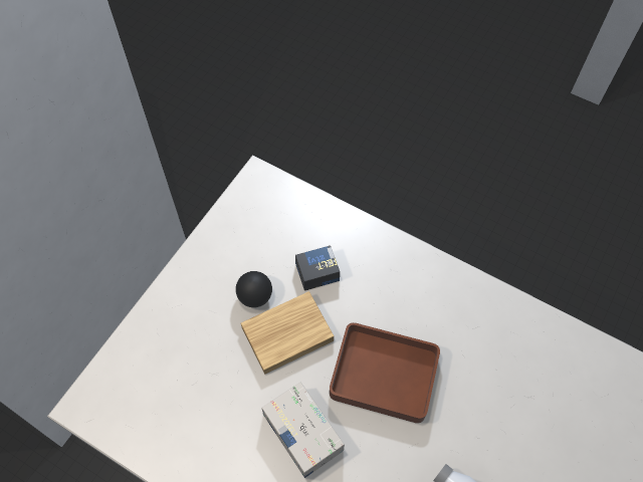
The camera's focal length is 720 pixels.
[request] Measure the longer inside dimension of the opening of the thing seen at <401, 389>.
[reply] 0.141 m
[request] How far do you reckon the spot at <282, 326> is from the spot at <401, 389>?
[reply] 0.205 m
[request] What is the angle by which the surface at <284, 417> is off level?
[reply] 0 degrees
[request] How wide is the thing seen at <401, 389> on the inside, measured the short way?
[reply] 0.112 m
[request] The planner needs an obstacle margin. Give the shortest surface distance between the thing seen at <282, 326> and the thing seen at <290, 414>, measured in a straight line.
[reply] 0.047 m
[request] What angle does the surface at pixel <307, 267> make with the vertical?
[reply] 90 degrees
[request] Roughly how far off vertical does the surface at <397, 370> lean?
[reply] 90 degrees
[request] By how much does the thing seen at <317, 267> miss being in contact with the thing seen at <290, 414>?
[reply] 0.165 m
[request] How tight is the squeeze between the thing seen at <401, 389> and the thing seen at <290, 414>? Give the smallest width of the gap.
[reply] 0.030 m
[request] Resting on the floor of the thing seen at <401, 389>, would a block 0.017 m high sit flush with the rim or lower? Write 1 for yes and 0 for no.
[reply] 1
